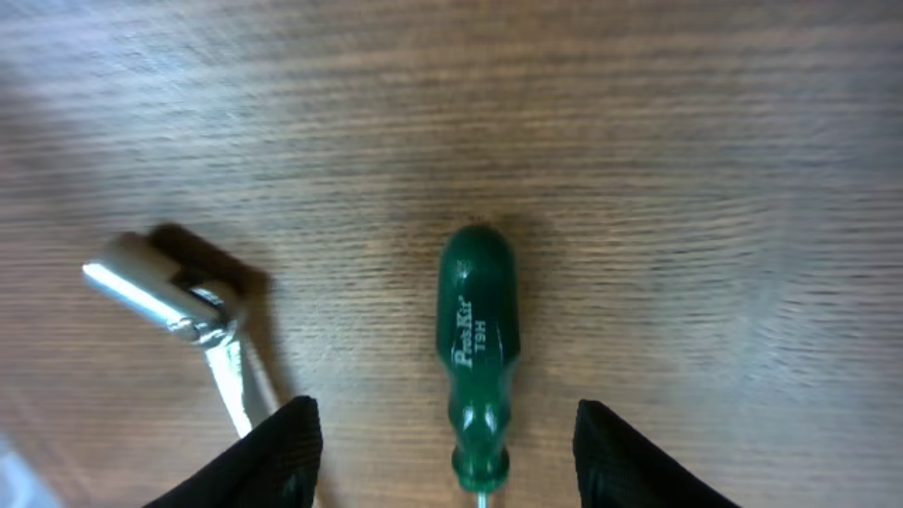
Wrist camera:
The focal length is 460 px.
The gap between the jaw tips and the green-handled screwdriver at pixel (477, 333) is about 2 centimeters.
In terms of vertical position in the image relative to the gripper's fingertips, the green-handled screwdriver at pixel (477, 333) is further up.
